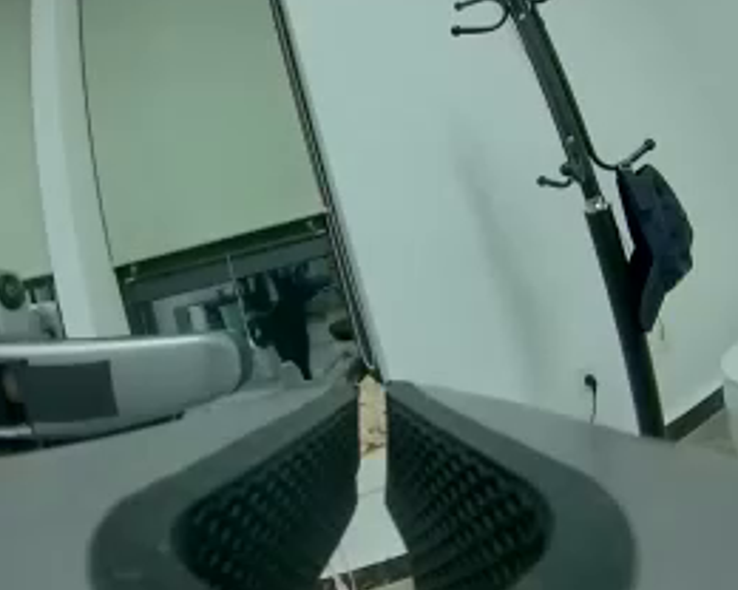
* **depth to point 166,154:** 130 centimetres.
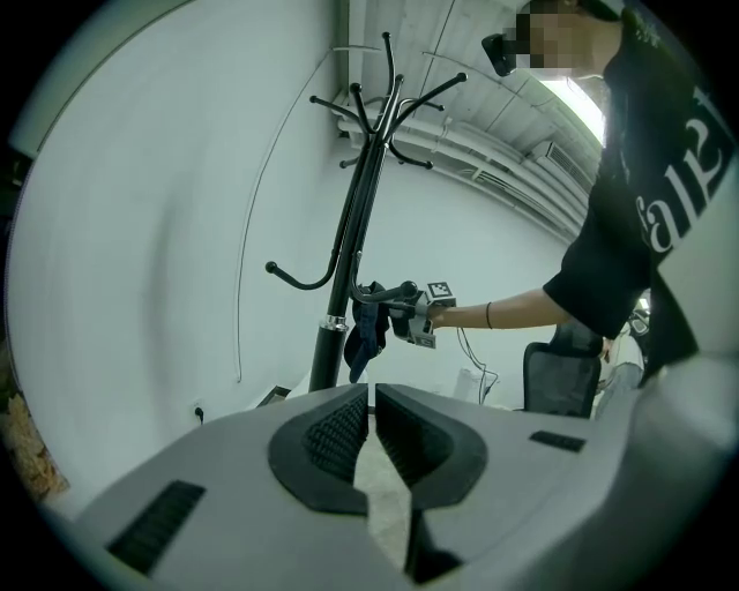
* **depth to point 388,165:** 153 centimetres.
